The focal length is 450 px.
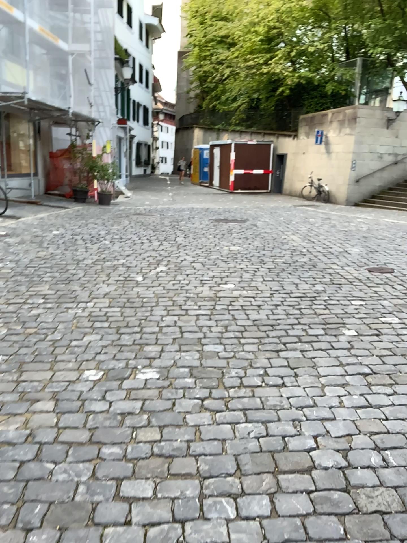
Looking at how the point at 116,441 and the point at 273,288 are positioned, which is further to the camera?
the point at 273,288

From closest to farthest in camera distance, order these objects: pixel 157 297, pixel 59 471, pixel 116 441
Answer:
pixel 59 471 → pixel 116 441 → pixel 157 297

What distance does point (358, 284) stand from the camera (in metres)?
4.76

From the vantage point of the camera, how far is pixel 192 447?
2.14m

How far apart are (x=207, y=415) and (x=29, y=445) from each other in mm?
883

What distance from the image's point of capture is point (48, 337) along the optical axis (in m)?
3.44

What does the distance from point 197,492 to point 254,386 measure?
915mm

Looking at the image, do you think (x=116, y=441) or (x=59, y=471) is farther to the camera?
(x=116, y=441)

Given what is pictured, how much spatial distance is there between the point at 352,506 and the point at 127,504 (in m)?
0.88

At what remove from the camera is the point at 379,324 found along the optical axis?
3.65m

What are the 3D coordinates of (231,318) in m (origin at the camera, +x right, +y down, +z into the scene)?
(0.22, 0.40, 3.81)

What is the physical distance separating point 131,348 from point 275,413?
4.10 feet

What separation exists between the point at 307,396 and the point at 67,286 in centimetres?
303

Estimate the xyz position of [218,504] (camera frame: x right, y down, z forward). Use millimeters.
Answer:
(55, 925, 1789)

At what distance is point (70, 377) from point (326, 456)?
158 cm

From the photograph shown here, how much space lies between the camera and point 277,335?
3.44 metres

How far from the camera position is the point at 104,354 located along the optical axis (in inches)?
124

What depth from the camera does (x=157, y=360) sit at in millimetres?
3041

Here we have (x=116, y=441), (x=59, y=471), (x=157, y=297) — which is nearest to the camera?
(x=59, y=471)

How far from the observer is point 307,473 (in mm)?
1963

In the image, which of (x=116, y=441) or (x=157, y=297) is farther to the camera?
(x=157, y=297)

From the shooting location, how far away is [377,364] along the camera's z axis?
294cm

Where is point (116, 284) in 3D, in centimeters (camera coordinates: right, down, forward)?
(-93, 15, 480)
